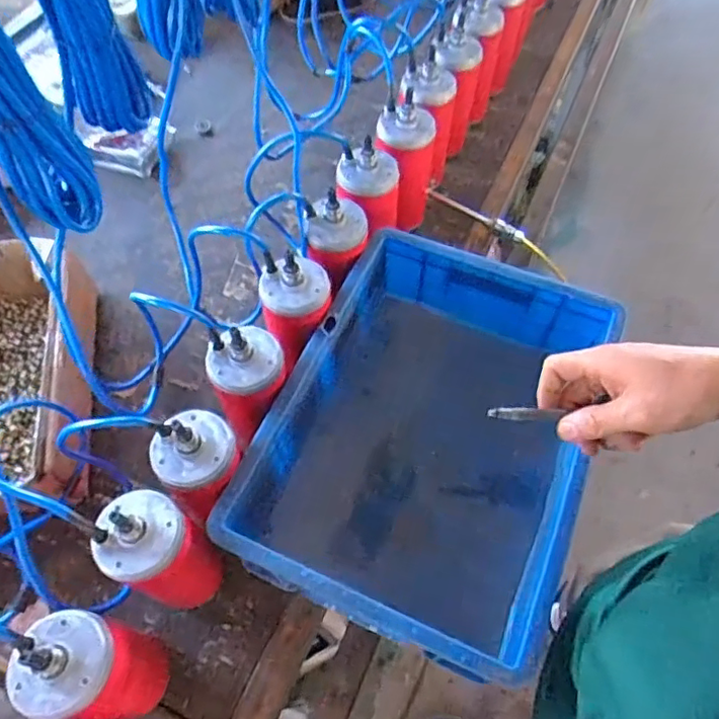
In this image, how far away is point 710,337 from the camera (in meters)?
2.16

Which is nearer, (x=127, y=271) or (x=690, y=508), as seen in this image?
(x=127, y=271)

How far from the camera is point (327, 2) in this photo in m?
1.07

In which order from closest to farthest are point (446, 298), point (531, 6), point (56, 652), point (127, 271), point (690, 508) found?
point (56, 652) → point (446, 298) → point (127, 271) → point (531, 6) → point (690, 508)

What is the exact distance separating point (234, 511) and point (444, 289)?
36.4cm

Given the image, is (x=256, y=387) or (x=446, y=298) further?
(x=446, y=298)

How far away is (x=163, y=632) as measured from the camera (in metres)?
0.60

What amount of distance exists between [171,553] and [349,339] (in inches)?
14.17

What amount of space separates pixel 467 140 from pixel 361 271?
437mm

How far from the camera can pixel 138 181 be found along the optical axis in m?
0.92

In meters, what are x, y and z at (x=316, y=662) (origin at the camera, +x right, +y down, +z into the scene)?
(-0.044, 0.307, 0.586)

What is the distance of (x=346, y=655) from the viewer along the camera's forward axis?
0.59 m

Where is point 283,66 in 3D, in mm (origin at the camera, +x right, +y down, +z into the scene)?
(-137, -527, 1040)

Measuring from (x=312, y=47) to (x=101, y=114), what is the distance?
519mm

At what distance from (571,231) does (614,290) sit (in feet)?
0.98

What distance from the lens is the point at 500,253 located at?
0.87m

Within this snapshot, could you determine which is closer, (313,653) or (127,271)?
(313,653)

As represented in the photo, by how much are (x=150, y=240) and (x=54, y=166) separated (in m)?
0.43

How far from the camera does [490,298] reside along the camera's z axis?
0.69 m

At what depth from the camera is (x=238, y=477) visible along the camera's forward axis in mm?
542

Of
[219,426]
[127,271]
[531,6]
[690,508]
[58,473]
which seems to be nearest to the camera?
[219,426]

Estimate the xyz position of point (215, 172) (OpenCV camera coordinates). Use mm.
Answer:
(-234, -303, 938)

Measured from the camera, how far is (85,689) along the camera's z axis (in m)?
0.43
